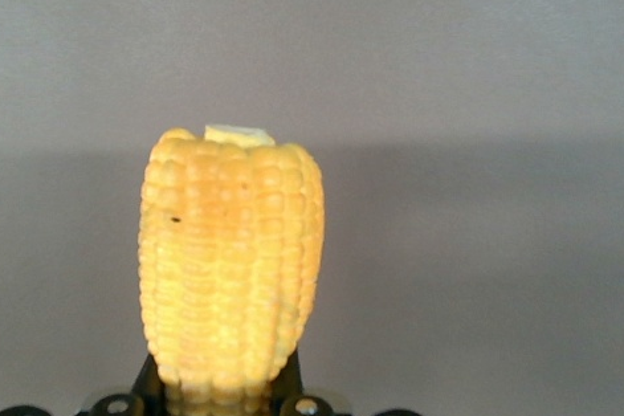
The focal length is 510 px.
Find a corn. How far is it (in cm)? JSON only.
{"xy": [229, 240], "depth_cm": 12.1}
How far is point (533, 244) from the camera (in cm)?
25.4
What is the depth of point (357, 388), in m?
0.27
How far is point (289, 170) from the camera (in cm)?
12.7
